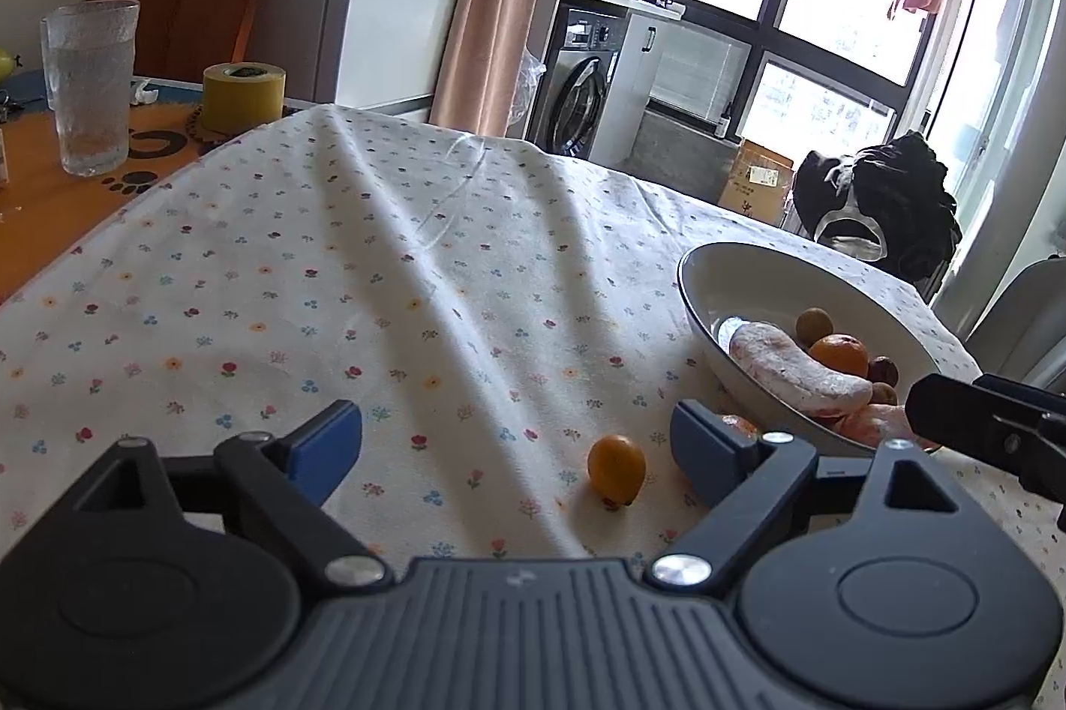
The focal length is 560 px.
If the small kumquat @ column 616, row 469 and the yellow tape roll @ column 244, row 94 were slid sideways until both sat on one line of sight from the camera, which would block the view of the other, the yellow tape roll @ column 244, row 94 or the small kumquat @ column 616, row 469?
the small kumquat
Which is safer from a crop that removes the top part of the photo, the yellow tape roll @ column 244, row 94 or the small kumquat @ column 616, row 469?
the small kumquat
Would choosing the small kumquat @ column 616, row 469 be an error if the request was for whichever of the small kumquat @ column 616, row 469 and the yellow tape roll @ column 244, row 94 is further left in the image?
yes
With y growing downward, would a filter keeping objects whose y is greater than the y of the yellow tape roll @ column 244, row 94 keep the small kumquat @ column 616, row 469?
yes
Which horizontal direction in the image must a gripper holding the yellow tape roll @ column 244, row 94 go to deliver it to the small kumquat @ column 616, row 469, left or right?
right
Does the yellow tape roll @ column 244, row 94 fail to be farther from the camera than the small kumquat @ column 616, row 469?
no
